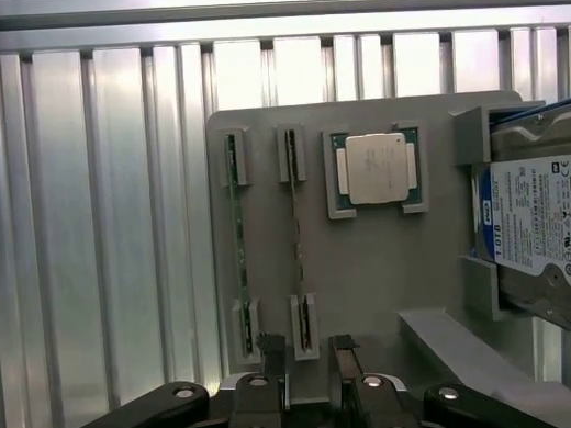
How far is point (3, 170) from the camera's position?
0.286 metres

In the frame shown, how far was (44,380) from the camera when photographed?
294 millimetres

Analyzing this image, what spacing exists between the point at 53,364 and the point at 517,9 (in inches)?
15.59

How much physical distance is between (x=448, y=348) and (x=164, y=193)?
0.649ft

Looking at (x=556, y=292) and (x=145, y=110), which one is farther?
(x=145, y=110)

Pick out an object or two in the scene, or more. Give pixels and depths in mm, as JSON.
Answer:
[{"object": "twin stick", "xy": [237, 236], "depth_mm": 262}, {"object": "silver hard drive", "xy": [558, 218], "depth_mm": 193}, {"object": "thin green ram stick", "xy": [297, 234], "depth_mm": 278}]

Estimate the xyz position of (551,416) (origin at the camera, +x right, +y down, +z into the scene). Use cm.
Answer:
(9.4, 7.2, 15.1)

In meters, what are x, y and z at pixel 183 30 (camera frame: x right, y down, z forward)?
(-0.067, -0.121, 0.283)

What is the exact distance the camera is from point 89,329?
292mm

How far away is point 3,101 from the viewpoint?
11.17 inches

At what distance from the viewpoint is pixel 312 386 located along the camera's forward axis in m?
0.285

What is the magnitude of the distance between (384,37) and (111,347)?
0.279 m

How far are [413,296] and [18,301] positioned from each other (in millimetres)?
266

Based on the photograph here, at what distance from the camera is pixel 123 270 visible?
0.291 metres

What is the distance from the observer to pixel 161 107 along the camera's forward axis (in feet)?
0.941

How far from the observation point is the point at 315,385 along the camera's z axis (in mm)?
286

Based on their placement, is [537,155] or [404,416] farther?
[537,155]

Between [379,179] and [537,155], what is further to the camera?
[379,179]
